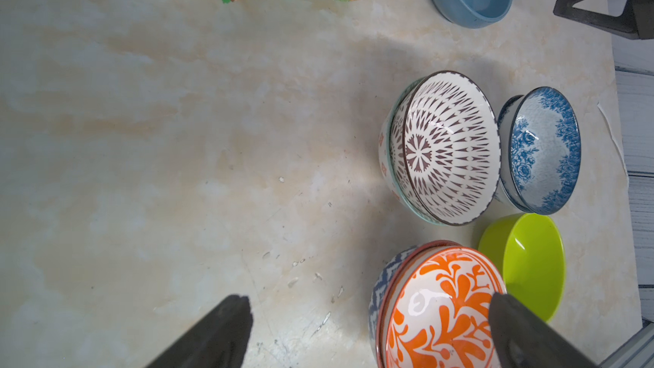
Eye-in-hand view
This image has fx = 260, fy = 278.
Prompt: I need the distance between the fingertips and the lime-green bowl at 521,243.
A: 28.9 cm
B: 16.9 cm
C: 49.6 cm
Response: A

Prompt: I need the distance between the fingertips and the blue-floral bowl at 537,119.
A: 49.0 cm
B: 84.2 cm
C: 28.5 cm
Response: C

